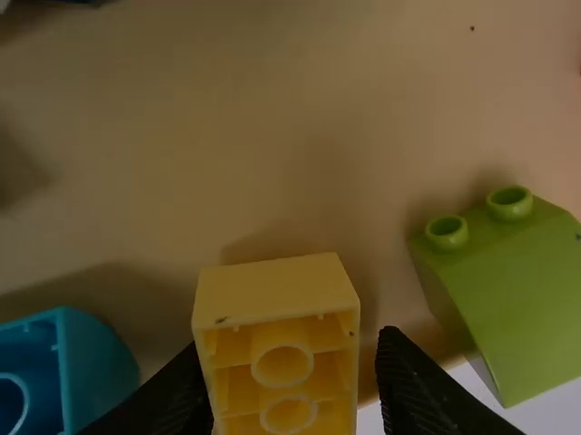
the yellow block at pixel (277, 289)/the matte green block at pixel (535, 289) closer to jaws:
the yellow block
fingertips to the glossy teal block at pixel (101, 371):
47 millimetres
